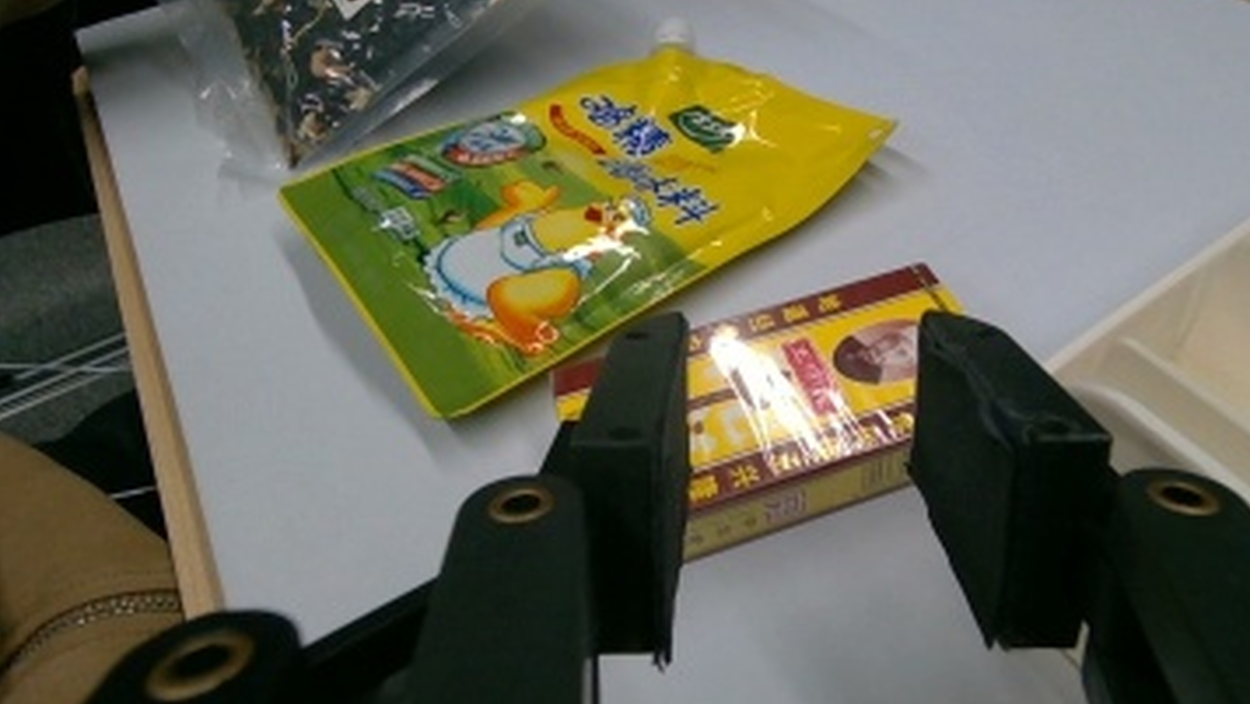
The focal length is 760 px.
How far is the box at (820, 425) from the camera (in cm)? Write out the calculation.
Actual span ≈ 6.1 cm
Edges: (785, 305), (843, 503)
Span in pixels = sqrt((843 - 785)^2 + (503 - 305)^2) = 206 px
Distance = focal length * actual span / span in pixels = 760 * 6.1 / 206 = 22.5 cm
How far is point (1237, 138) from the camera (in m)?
0.314
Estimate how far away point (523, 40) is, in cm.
41.1
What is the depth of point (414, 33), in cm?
35.5
